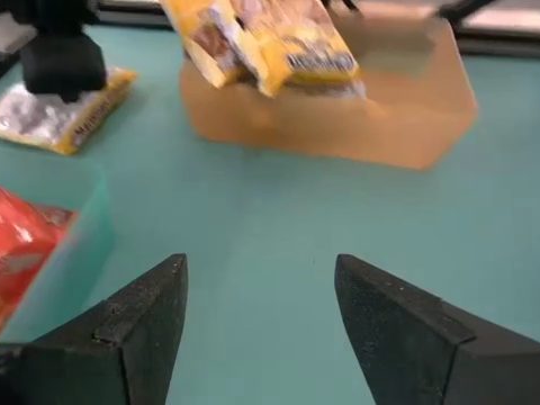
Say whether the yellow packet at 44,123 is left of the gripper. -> Yep
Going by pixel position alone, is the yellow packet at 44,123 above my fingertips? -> Yep.
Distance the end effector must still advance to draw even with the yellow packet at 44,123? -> Roughly 267 mm ahead of the tips.
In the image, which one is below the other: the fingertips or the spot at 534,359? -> The spot at 534,359 appears below the fingertips in the image.
